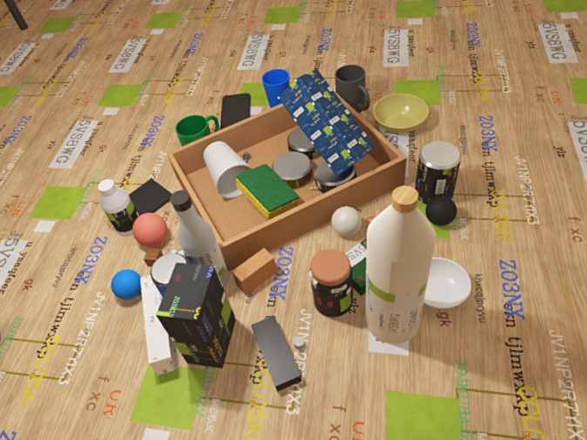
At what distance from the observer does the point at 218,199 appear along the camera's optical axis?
1.044 m

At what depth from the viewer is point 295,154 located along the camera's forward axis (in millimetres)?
1055

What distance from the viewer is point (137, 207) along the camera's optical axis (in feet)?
3.439

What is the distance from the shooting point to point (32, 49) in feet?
5.119

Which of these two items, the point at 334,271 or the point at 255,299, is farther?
the point at 255,299

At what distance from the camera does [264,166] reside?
0.993 metres

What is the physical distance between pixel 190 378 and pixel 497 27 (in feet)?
3.886

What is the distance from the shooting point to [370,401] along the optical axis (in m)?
0.750

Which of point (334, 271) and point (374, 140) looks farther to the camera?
point (374, 140)

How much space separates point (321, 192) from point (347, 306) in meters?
0.271

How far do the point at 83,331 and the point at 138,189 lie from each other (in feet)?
1.128

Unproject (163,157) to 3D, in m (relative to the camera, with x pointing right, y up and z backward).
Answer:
(-0.308, 0.148, -1.154)

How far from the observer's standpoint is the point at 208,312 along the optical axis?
0.719m

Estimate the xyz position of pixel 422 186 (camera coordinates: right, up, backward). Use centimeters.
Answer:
(24.5, 6.4, -94.8)

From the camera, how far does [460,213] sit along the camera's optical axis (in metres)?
0.958

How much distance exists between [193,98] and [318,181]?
499 mm

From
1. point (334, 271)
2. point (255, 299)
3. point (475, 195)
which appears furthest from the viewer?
point (475, 195)

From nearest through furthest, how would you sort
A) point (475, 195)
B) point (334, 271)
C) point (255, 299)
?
1. point (334, 271)
2. point (255, 299)
3. point (475, 195)

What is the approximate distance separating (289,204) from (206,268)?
265 mm

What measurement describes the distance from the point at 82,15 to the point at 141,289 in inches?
48.31

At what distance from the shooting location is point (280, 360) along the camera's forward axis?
2.562 feet

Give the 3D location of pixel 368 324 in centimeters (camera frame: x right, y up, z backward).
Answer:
(12.2, -17.1, -81.3)
